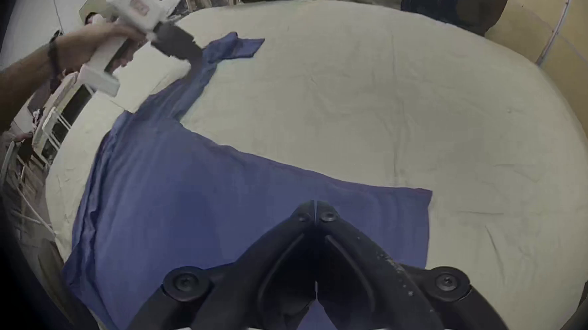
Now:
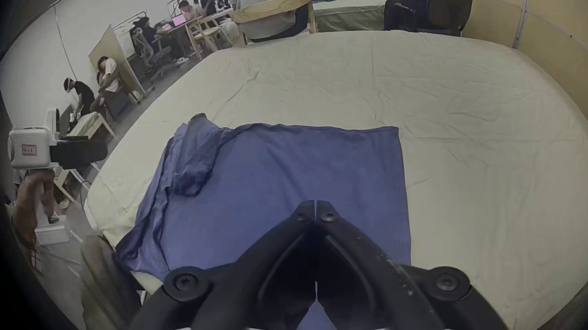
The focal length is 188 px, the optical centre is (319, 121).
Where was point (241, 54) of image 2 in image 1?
[223, 15]
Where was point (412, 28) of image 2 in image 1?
[434, 16]
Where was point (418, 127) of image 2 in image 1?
[457, 189]
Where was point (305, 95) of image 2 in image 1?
[283, 91]
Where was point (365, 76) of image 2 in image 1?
[382, 72]
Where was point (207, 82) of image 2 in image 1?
hidden
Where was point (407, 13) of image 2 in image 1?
out of view
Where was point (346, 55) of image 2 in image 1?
[355, 34]
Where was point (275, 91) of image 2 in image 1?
[241, 75]
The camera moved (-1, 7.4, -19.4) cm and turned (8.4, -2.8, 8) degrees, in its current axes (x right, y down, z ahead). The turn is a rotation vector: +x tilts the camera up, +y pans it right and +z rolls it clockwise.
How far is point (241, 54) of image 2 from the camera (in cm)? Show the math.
In image 1: (223, 15)
Lens distortion: too large to triangulate
Estimated depth ≈ 90.7 cm
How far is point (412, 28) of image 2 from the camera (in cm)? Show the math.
In image 1: (434, 16)
Lens distortion: too large to triangulate
Estimated depth ≈ 120.5 cm
